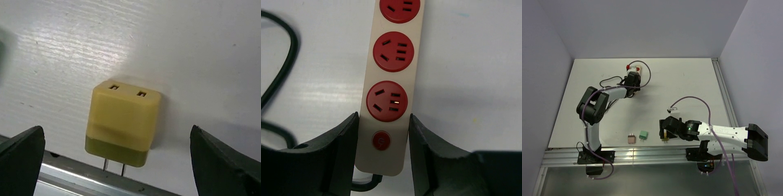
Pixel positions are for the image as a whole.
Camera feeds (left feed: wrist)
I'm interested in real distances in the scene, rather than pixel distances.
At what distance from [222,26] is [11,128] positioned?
17.3 cm

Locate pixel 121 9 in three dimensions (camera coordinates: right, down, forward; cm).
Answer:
(-0.6, -5.4, 17.4)

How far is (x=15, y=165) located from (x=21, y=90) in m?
0.110

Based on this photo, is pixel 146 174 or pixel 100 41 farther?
pixel 146 174

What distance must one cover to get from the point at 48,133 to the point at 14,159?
0.353 feet

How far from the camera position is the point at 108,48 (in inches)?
7.24

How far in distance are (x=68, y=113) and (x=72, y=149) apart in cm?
3.0

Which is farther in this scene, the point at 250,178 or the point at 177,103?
the point at 177,103

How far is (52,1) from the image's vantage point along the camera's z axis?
184mm

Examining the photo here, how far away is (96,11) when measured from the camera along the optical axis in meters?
0.179

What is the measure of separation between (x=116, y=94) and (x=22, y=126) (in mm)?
96

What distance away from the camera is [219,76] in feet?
0.564

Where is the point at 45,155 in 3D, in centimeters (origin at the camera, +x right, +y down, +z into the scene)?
(-6.8, 4.6, 22.7)

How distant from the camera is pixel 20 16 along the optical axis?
19.3 centimetres

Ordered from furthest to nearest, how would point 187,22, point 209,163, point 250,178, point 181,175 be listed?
1. point 181,175
2. point 187,22
3. point 209,163
4. point 250,178

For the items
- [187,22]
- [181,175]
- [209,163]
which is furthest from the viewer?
[181,175]

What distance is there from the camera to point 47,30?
7.51 inches

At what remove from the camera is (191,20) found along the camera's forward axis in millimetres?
166

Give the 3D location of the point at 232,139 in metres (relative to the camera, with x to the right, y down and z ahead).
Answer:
(0.065, 0.027, 0.182)

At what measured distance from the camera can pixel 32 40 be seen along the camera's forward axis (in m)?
0.196

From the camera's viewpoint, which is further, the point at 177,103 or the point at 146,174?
the point at 146,174

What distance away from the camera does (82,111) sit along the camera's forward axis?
20.4 centimetres
